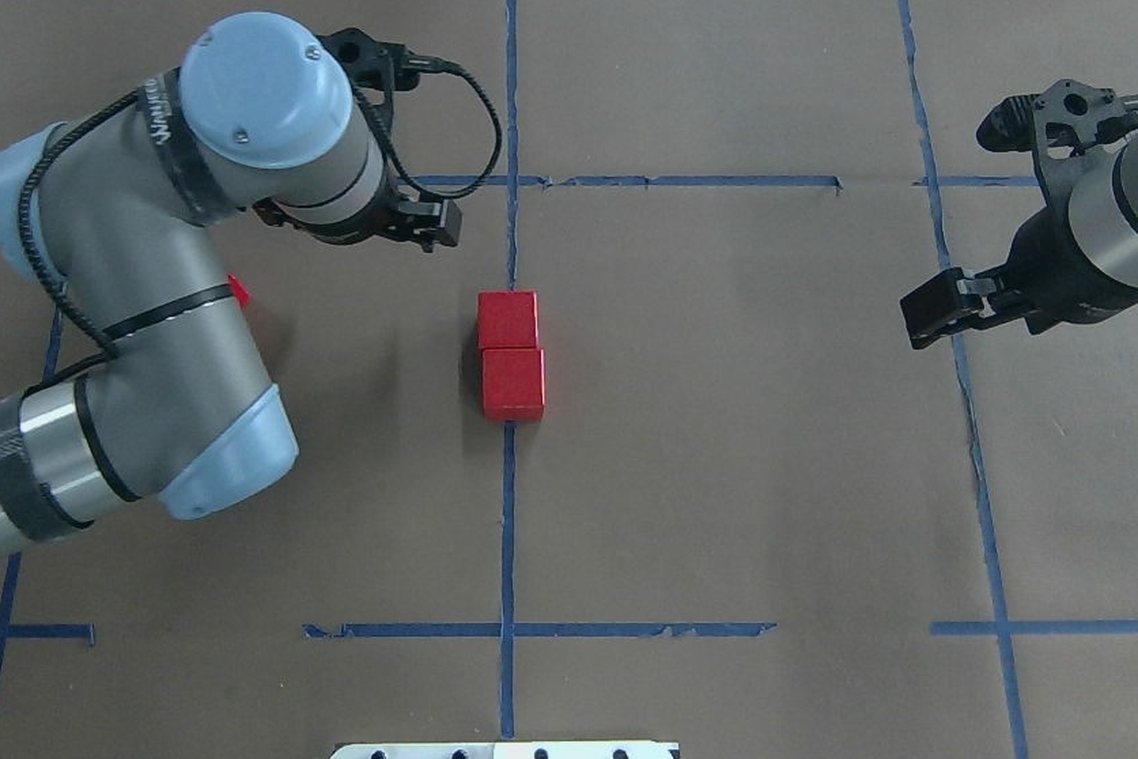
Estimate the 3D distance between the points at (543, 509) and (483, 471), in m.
0.059
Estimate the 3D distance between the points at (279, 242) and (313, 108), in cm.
42.7
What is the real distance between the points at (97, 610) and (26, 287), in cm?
29.6
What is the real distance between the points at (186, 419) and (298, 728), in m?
0.363
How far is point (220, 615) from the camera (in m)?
0.761
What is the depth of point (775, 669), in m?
0.750
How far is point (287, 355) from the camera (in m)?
0.834
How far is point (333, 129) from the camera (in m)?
0.499
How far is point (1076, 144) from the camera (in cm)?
55.1
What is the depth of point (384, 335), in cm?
84.7
